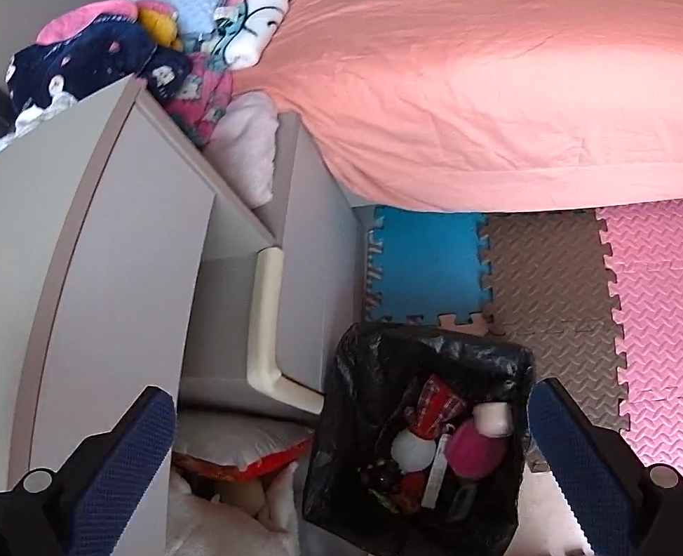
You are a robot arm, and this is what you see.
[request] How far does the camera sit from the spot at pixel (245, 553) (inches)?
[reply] 25.7 inches
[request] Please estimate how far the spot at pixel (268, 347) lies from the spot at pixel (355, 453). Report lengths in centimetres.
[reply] 30.6 centimetres
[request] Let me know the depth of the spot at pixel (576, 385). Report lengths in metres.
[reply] 0.747 metres
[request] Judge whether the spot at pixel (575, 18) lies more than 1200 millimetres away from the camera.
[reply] no
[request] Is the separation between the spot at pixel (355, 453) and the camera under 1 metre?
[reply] yes
